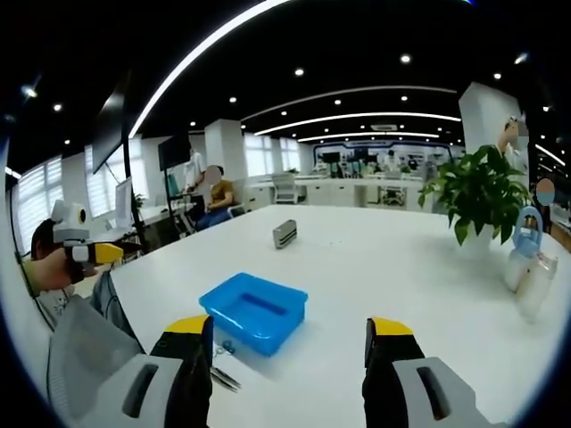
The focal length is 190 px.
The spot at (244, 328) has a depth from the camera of 24 cm.
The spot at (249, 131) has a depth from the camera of 499 cm.
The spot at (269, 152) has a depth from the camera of 527 cm.
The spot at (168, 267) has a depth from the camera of 54 cm.
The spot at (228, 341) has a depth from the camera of 27 cm.
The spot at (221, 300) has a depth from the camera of 34 cm.
